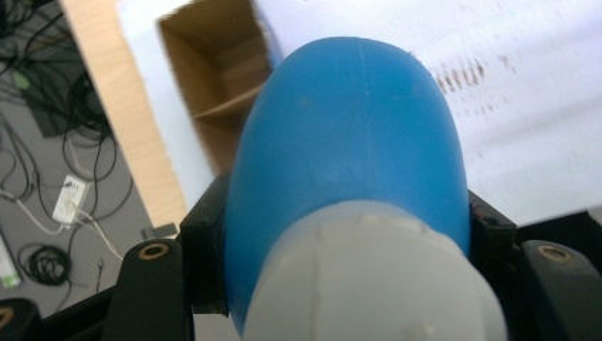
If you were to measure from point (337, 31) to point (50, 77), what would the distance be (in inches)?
48.16

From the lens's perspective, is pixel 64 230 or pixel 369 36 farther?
pixel 64 230

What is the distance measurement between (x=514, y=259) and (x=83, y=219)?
153.0 centimetres

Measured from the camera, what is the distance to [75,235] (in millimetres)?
1277

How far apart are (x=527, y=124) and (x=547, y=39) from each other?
0.115 m

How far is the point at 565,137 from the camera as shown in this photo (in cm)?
43.5

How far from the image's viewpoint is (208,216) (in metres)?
0.089

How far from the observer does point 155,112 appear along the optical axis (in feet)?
1.612

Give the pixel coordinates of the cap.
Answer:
[368,277]

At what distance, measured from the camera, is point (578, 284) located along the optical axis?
0.065m

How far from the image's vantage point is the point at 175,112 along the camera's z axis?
487 millimetres

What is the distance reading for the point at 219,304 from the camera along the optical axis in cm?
8.9

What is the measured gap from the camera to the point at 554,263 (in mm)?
72

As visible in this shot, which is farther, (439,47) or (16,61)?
(16,61)

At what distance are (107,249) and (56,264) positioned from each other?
252 millimetres

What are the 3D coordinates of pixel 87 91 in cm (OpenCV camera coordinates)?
(-79.8, -29.5, 113.9)

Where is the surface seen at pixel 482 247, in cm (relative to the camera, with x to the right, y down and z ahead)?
(5.2, 2.2, 8.8)

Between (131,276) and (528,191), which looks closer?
(131,276)

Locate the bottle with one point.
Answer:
[347,134]

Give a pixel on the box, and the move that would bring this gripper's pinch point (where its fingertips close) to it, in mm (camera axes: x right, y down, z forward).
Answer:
(213,85), offset (-127, -121, 299)
